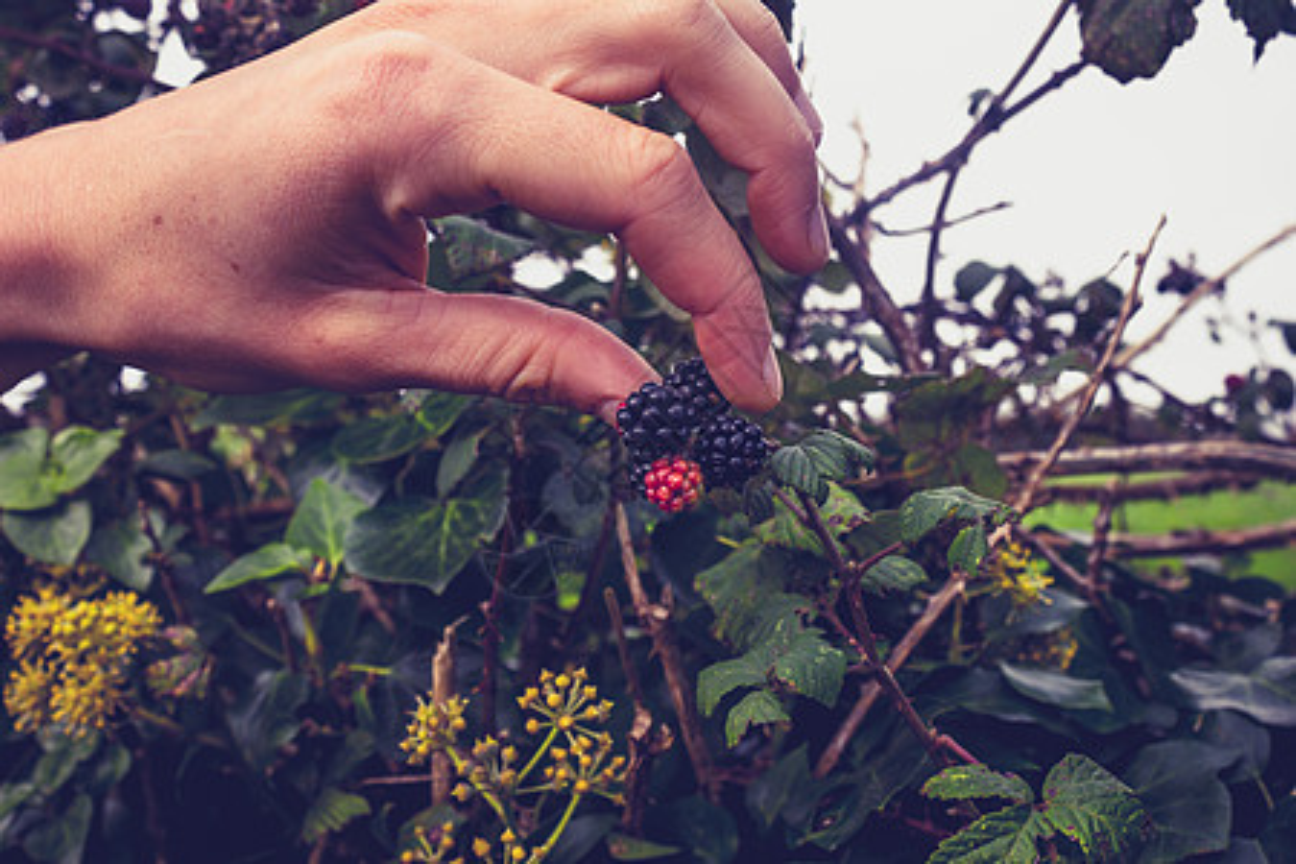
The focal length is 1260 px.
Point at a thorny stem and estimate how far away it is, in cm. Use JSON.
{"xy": [868, 632], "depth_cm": 24.2}
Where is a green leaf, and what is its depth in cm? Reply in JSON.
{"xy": [424, 537], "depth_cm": 31.2}
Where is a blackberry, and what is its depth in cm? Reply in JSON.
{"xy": [655, 421], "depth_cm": 24.4}
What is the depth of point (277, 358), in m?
0.277
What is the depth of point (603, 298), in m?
0.342
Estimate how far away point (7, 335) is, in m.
0.295
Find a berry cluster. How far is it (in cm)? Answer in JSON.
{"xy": [686, 439], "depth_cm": 24.2}
